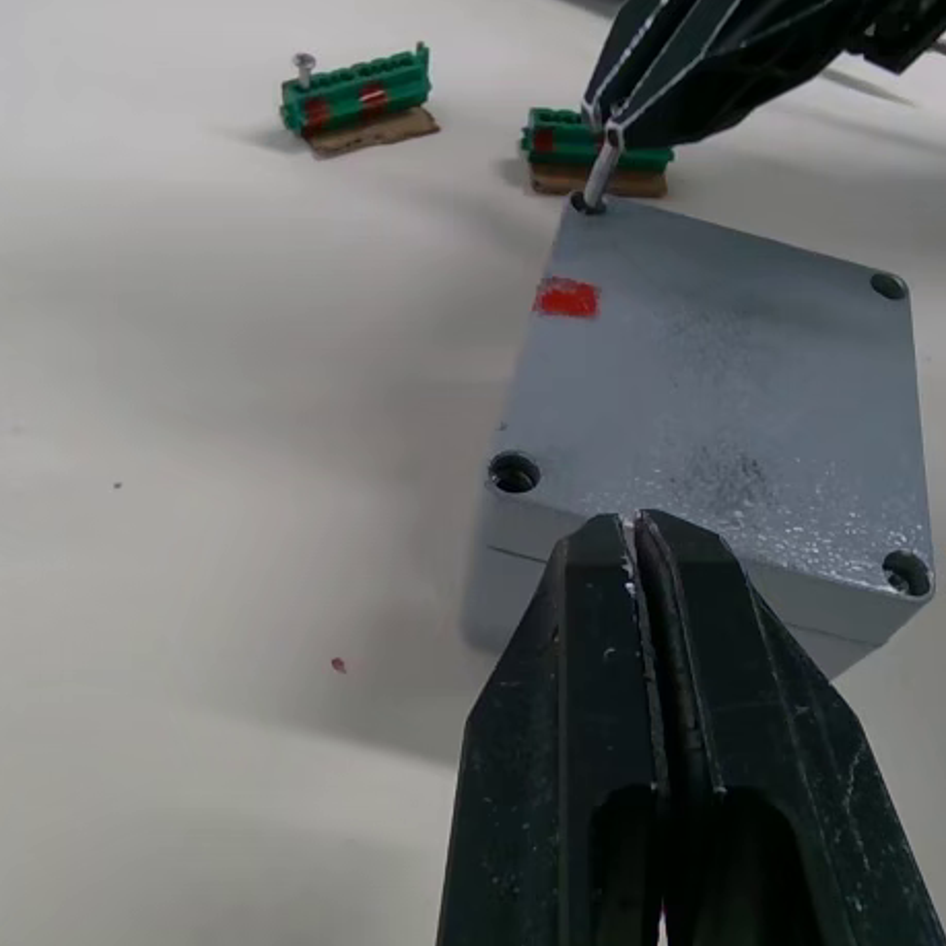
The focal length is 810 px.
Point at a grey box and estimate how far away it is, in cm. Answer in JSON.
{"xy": [714, 374], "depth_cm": 13.8}
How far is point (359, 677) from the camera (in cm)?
14.5
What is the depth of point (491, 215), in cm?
23.0
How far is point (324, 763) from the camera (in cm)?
13.5
